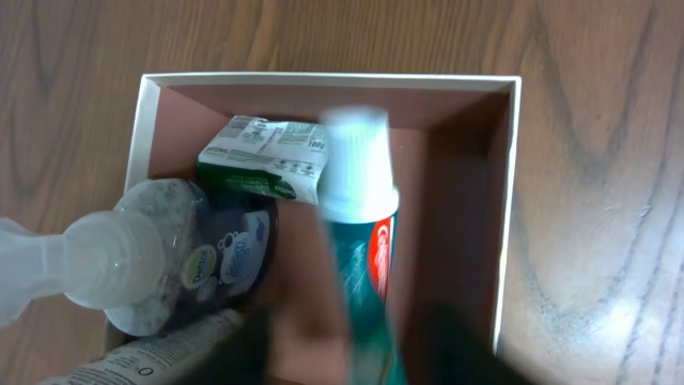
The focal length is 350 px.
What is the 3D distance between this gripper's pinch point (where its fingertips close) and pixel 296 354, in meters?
0.177

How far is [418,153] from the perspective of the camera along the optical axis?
9.22 inches

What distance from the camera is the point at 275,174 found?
209 mm

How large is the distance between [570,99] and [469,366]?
0.209m

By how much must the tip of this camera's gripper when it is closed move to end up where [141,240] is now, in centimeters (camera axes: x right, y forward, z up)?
(-8.7, 5.4, 1.4)

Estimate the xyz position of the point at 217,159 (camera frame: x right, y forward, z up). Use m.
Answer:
(-0.081, 0.220, 0.022)

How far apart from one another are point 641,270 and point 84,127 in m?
0.446

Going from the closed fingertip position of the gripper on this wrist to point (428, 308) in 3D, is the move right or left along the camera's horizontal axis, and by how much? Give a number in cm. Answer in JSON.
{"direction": "right", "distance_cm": 5.5}

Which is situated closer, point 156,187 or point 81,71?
point 156,187

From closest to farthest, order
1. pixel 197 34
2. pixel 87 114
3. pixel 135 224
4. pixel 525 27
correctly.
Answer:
pixel 135 224 → pixel 525 27 → pixel 197 34 → pixel 87 114

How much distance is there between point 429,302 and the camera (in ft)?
0.740

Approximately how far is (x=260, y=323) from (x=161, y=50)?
30.7 cm

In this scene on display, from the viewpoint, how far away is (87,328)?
304 mm

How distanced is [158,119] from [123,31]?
19.1 centimetres

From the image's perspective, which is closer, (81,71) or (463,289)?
(463,289)

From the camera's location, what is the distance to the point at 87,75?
0.327 m

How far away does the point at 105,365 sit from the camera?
0.508 ft

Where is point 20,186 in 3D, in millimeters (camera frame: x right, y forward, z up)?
(-321, 339, 7)

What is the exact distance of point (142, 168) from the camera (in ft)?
0.639

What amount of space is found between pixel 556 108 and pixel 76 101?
16.03 inches

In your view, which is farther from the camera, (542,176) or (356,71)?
(356,71)

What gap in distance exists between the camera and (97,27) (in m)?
0.328

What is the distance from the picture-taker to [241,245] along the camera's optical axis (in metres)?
0.206

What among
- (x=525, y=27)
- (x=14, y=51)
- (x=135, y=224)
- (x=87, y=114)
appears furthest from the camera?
(x=14, y=51)

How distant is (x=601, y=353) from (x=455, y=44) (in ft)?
0.692

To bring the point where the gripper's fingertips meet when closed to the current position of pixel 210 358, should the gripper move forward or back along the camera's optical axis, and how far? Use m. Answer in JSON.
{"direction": "back", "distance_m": 0.028}

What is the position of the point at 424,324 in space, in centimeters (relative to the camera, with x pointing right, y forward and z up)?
(5.2, 22.5, -8.5)
